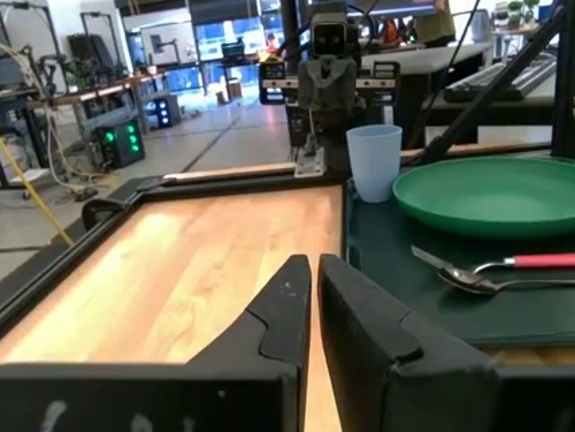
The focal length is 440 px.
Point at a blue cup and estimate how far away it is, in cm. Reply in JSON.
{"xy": [375, 139], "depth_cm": 62.0}
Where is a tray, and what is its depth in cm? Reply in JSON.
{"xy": [560, 316], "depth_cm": 36.3}
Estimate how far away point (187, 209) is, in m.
0.743
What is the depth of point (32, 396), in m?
0.035
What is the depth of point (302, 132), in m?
0.873
